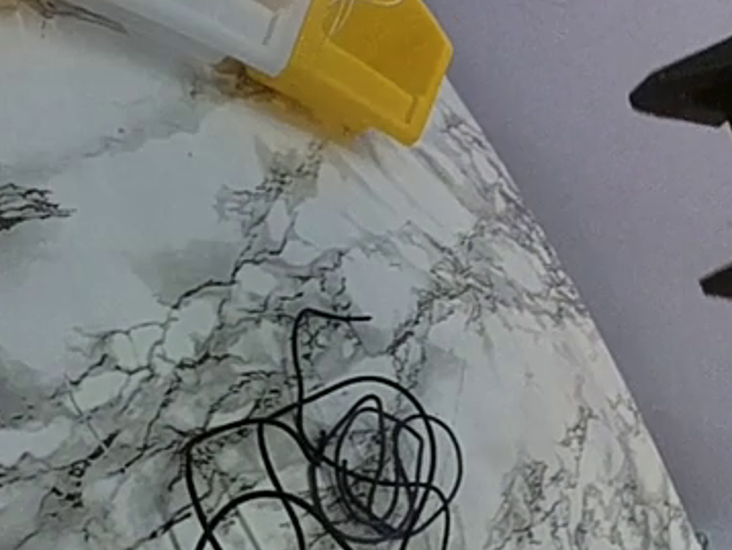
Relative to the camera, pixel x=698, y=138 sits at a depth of 65.1 centimetres.
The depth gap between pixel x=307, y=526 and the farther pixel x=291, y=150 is 13.0 centimetres.
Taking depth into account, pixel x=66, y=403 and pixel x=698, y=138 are 66.6 centimetres apart.
